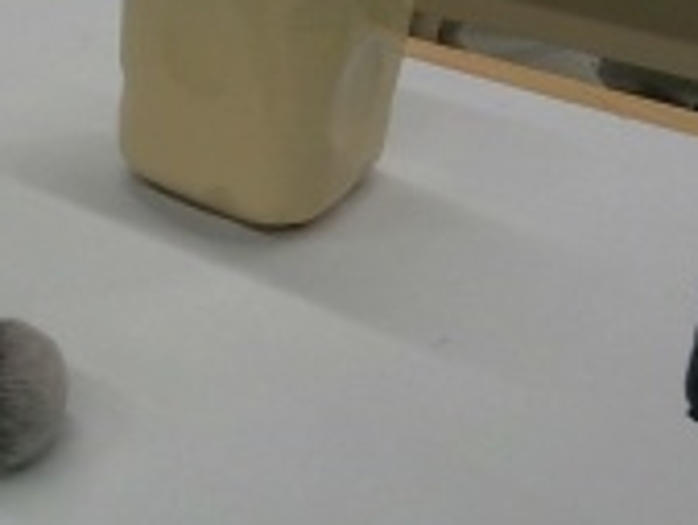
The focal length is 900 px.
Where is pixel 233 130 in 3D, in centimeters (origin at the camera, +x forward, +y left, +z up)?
(28.6, 3.8, 4.3)

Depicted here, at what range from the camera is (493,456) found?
0.237m

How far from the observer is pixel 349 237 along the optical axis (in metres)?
0.316

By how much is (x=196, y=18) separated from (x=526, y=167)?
0.170 metres

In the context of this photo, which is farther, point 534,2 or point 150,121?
point 534,2

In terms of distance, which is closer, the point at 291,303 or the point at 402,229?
the point at 291,303

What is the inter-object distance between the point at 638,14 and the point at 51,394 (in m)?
1.408

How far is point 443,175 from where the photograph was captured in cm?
37.0

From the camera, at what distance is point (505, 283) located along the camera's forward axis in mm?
309

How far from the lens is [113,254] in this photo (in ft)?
0.929

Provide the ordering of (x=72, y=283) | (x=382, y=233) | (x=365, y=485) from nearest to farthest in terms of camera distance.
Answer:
1. (x=365, y=485)
2. (x=72, y=283)
3. (x=382, y=233)

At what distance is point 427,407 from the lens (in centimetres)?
24.9

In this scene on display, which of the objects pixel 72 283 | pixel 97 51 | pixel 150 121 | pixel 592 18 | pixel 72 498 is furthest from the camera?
pixel 592 18

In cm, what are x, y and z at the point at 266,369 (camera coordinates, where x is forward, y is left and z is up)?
(24.9, 2.3, -2.9)

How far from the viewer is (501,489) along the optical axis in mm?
228

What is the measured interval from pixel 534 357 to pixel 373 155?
100mm

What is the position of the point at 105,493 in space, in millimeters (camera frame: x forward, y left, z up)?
(202, 55, -52)

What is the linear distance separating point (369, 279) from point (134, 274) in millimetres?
76

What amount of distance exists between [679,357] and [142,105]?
186 millimetres

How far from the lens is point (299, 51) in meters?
0.266

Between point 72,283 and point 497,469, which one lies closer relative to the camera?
point 497,469

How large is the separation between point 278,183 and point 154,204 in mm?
52

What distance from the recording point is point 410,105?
0.427 metres
